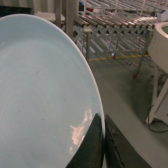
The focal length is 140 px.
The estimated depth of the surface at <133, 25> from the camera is 1.786 m.
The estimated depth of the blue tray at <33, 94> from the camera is 0.131 m.
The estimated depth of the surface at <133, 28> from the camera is 1.776 m.
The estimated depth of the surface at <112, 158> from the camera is 0.071 m.
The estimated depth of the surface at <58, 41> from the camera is 0.113 m.
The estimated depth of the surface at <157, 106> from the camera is 1.285 m.
